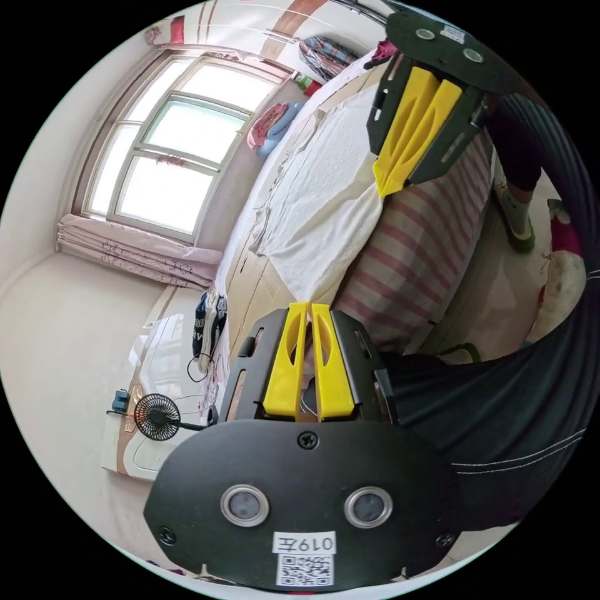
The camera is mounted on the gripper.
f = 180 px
(1) How far is pixel (338, 152) away from pixel (206, 169) (mm)?
Solution: 3269 mm or so.
(2) What's the distance from my viewpoint to pixel (186, 254) (mm)?
Solution: The depth is 2408 mm.
(3) camera to pixel (260, 300) distance pls
Give it in mm.
Solution: It's roughly 557 mm from the lens.
(4) Tell me the distance between the camera and pixel (273, 224). Give it in mm.
Solution: It's about 658 mm away.
(5) does pixel (338, 152) sit closer to the lens than pixel (206, 169) does
Yes or no?
Solution: yes
(6) Is the distance from the camera to pixel (407, 229) greater than the distance to pixel (194, 222)? Yes or no?
Solution: no
